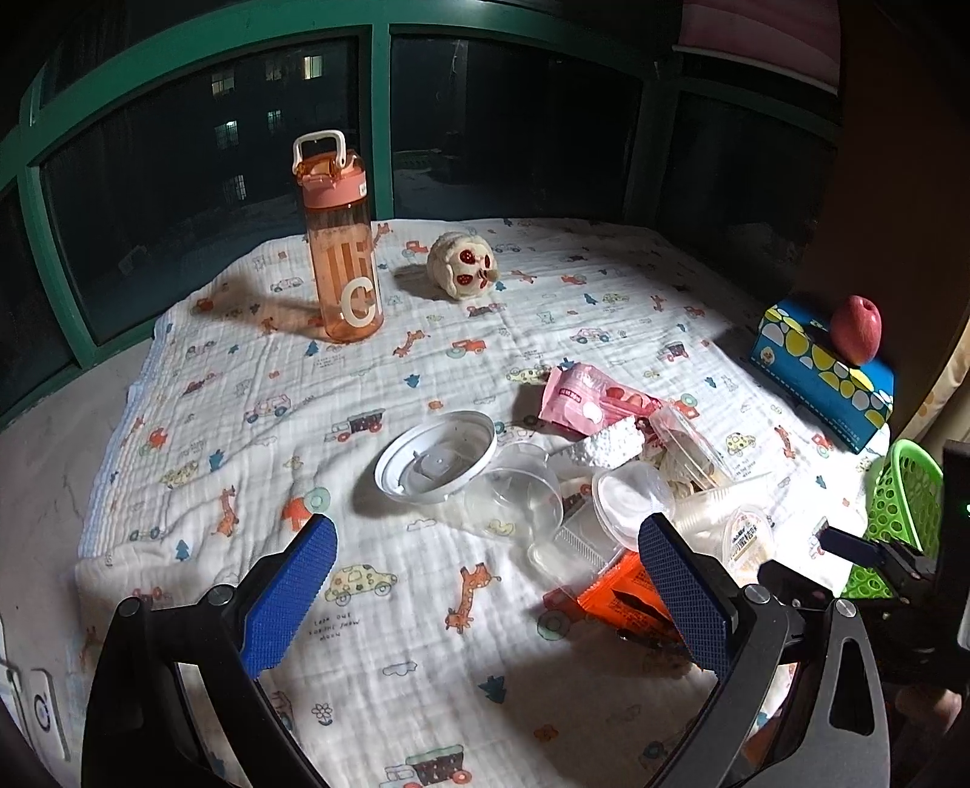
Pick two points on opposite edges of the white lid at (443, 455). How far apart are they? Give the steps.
Physical size: about 9.5 cm
Opposite edges: (382, 492), (493, 425)
Size in pixels = sqrt((493 - 382)^2 + (492 - 425)^2) = 130 px
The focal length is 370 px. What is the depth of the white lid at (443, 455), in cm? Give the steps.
Depth = focal length * physical size / size in pixels = 370 * 9.5 / 130 = 27.0 cm
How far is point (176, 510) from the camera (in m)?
0.24
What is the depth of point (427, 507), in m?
0.27
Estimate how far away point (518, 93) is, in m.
0.48
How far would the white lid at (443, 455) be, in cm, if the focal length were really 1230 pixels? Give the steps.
Depth = focal length * physical size / size in pixels = 1230 * 9.5 / 130 = 89.9 cm
